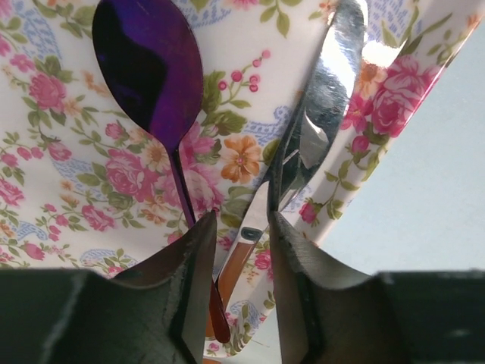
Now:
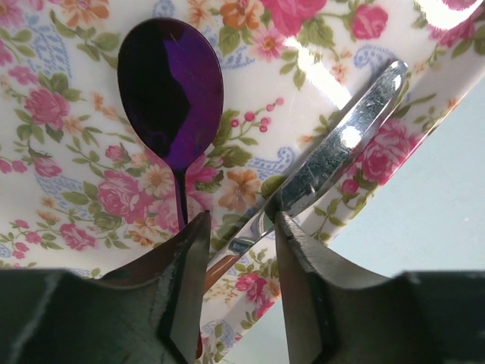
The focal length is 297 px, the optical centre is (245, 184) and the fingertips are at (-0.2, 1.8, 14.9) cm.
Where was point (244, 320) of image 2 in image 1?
[267, 300]
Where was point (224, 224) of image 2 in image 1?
[231, 198]
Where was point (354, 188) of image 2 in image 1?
[364, 145]
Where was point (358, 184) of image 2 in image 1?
[368, 140]
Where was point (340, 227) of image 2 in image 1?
[353, 192]
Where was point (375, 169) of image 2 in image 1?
[386, 119]
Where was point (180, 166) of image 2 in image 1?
[172, 143]
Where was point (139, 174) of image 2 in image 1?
[139, 150]
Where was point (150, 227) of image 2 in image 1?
[160, 205]
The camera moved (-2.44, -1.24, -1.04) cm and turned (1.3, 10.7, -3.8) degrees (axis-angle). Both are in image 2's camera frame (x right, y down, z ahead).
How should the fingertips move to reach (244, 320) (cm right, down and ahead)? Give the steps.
In image 1: (267, 300)
Lens distortion: small
With the camera's turn undone = (267, 300) rotated by (-1.3, -10.7, 3.8) degrees = (203, 308)
Shift in x = 203 − 244 = -41 px
Pixels from centre = 203 − 245 = -42 px
Depth = (focal length × move right − pixels from centre × move ahead) / shift = (297 × (-2.44) − (-42) × (-1.04)) / (-41) = (-724.68 − 43.68) / (-41) = -768.36 / (-41) = 18.7 cm
Right of the camera = (x − centre x) × depth / focal length = (244 − 245) × 18.7 / 297 = -0.1 cm
Down from the camera = (y − centre y) × depth / focal length = (320 − 184) × 18.7 / 297 = 8.6 cm
Offset = (right, down, depth) − fingertips = (-0.1, 8.6, 18.7) − (-0.2, 1.8, 14.9) = (0.1, 6.8, 3.8) cm
Between the fingers? no
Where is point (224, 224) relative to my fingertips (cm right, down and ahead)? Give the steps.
In image 1: (231, 198)
Lens distortion: small
With the camera's turn undone = (231, 198) rotated by (-1.3, -10.7, 3.8) degrees = (173, 202)
Shift in x = 173 − 224 = -51 px
Pixels from centre = 173 − 245 = -72 px
Depth = (focal length × move right − pixels from centre × move ahead) / shift = (297 × (-2.44) − (-72) × (-1.04)) / (-51) = (-724.68 − 74.88) / (-51) = -799.56 / (-51) = 15.7 cm
Right of the camera = (x − centre x) × depth / focal length = (224 − 245) × 15.7 / 297 = -1.1 cm
Down from the camera = (y − centre y) × depth / focal length = (224 − 184) × 15.7 / 297 = 2.1 cm
Offset = (right, down, depth) − fingertips = (-1.1, 2.1, 15.7) − (-0.2, 1.8, 14.9) = (-0.9, 0.3, 0.8) cm
Between the fingers? yes
